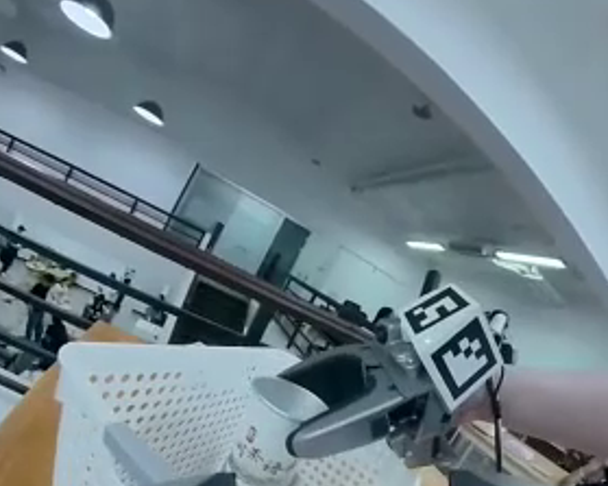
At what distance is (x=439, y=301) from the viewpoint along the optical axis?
10.53 inches

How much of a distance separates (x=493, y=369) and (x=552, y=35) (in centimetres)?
234.5

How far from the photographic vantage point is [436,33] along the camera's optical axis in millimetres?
1318

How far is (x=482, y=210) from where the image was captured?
4.57 m

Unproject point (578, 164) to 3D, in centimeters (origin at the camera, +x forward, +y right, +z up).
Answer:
(166.5, 166.1, 57.1)

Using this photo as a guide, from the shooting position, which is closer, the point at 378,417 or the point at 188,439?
the point at 378,417

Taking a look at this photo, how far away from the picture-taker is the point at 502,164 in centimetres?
163.3

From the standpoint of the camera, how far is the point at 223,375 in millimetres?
372

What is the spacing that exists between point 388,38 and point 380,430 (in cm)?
154.1

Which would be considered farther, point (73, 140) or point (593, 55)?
point (73, 140)

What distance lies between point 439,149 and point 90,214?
156.51 inches

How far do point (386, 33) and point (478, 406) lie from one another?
4.920 ft

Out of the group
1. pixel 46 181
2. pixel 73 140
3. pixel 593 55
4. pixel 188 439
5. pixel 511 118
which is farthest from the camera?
pixel 73 140

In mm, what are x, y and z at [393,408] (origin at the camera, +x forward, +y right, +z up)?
(216, 65, -122)

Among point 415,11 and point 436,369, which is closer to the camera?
point 436,369

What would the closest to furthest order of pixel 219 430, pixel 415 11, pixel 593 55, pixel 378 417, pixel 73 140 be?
pixel 378 417 → pixel 219 430 → pixel 415 11 → pixel 593 55 → pixel 73 140

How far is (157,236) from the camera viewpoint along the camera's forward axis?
43.33 inches

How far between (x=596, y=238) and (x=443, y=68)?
157.5 cm

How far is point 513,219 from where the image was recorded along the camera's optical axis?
4.25 metres

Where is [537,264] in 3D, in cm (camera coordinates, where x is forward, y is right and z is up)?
(399.4, 327.2, -18.5)

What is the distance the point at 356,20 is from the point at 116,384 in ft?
5.15

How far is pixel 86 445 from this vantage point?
0.526ft

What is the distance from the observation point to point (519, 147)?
1.48m
